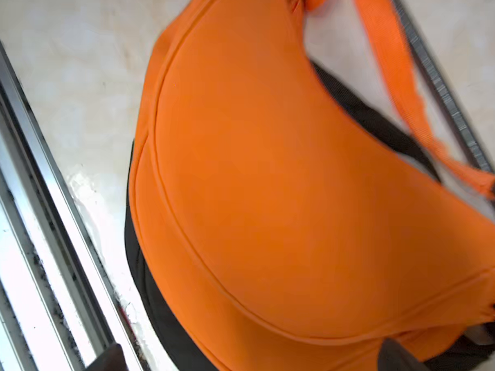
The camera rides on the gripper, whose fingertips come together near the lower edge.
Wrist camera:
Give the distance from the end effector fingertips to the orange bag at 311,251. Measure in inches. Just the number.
3.9
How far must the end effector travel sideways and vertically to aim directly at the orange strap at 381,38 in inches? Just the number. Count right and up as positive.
(4.6, 4.1)
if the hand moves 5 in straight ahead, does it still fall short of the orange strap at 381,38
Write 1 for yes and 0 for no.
1
